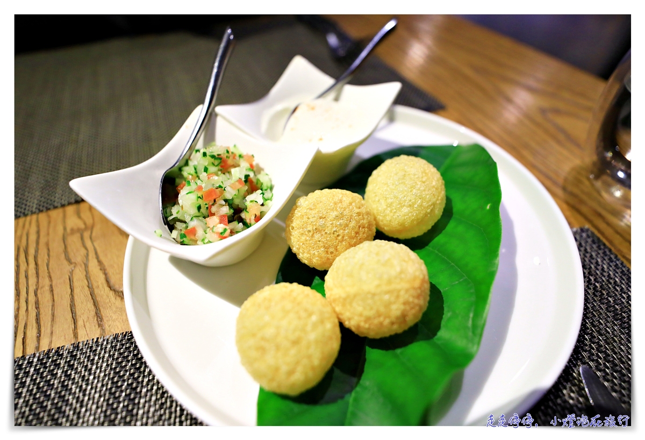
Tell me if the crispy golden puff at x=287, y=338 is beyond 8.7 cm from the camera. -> yep
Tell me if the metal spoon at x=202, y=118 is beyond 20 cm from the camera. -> yep
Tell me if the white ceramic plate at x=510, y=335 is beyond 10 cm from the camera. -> yep
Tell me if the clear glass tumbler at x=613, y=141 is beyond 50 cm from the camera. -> nope
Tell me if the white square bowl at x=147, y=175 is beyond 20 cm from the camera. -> yep
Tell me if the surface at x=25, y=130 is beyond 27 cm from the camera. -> yep
